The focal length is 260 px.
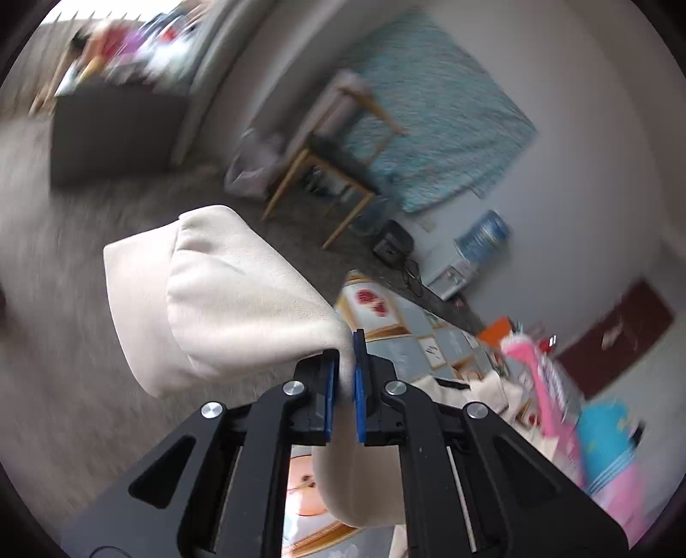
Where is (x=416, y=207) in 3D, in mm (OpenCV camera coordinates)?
(512, -471, 1804)

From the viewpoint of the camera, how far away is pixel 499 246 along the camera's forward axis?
5.552 ft

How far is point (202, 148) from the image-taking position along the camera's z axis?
121.5 cm

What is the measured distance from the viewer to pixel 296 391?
73 millimetres

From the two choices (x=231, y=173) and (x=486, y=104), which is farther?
(x=486, y=104)

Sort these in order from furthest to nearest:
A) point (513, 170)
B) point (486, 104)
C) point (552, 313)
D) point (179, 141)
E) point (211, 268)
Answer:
point (552, 313) → point (513, 170) → point (486, 104) → point (179, 141) → point (211, 268)

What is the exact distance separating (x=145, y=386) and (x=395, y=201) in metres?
1.808

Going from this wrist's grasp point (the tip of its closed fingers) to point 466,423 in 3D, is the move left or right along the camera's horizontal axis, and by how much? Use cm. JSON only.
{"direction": "right", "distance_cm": 3.4}

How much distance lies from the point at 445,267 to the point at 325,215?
0.941 metres

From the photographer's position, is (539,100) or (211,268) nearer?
(211,268)

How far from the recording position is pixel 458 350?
518mm

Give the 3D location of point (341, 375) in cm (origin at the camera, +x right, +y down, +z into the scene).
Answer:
(-0.2, 3.7, 8.9)

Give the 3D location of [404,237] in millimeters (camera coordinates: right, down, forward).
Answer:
(400, -241, 1736)

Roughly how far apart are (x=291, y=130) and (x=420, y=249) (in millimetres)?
1305

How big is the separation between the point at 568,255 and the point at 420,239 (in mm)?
1488

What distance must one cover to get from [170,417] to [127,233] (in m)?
0.606

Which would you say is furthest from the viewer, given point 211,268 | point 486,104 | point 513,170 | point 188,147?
point 513,170

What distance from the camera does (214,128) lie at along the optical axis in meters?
1.157

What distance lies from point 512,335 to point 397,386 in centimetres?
103.3

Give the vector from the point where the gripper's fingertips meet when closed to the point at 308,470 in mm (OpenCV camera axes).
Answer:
(-35, 149, 63)

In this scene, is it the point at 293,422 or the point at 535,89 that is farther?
the point at 535,89

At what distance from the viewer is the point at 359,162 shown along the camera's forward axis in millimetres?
1328

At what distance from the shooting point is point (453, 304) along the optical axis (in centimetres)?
210.2

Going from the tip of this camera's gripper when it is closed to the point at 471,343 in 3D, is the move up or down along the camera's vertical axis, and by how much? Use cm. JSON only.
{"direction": "down", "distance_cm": 14.1}

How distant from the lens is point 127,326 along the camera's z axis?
0.102 m

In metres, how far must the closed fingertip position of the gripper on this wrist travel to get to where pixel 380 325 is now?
0.281

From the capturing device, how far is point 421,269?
2.065 meters
